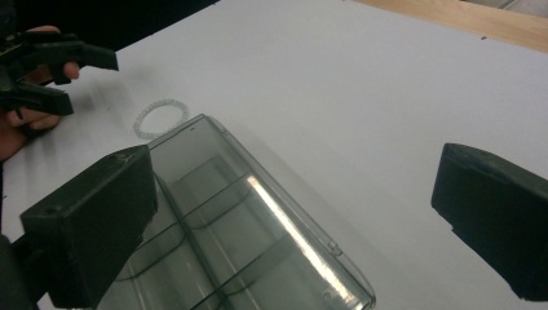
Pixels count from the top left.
Prompt: For this image, determine the depth of the spot at (226, 151).
Response: 26.5 centimetres.

Prompt: How far into the scene is the spot at (383, 172), counting from the camera?
Response: 21.8 centimetres.

Prompt: Please give distance of the spot at (91, 240) from the spot at (106, 136).
Response: 30.0 centimetres.

Prompt: At what distance from the camera does the spot at (365, 213) appear?
Response: 20.0 centimetres.

Prompt: Give the depth of the spot at (142, 70) relative to the camera.
Response: 39.8 centimetres.

Prompt: quick q: the spot at (106, 136) under 70 centimetres from the cam?
Response: Yes.

Prompt: Which has the larger distance to the camera, the spot at (213, 65) or the spot at (91, 240)?
Response: The spot at (213, 65).

